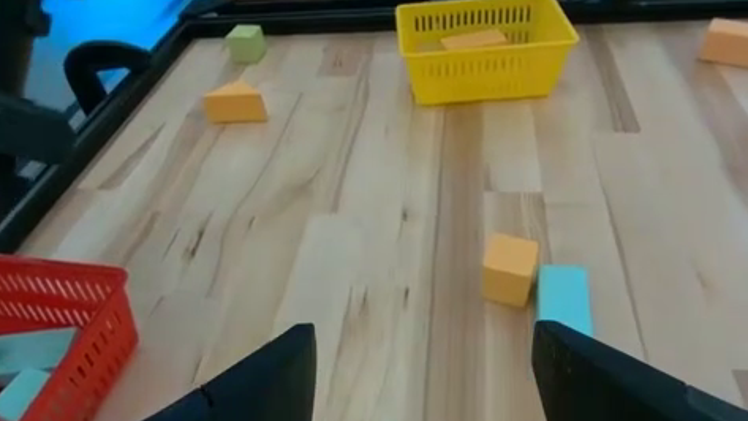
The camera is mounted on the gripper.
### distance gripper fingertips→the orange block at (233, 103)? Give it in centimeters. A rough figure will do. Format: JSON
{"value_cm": 43}

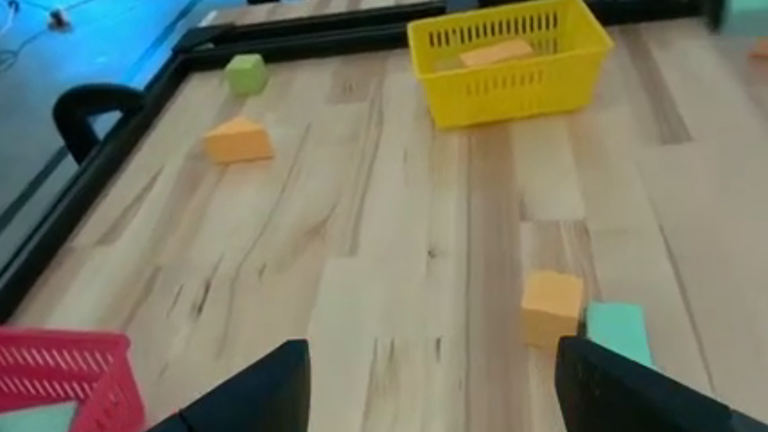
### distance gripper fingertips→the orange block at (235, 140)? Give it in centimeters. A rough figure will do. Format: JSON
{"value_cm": 43}

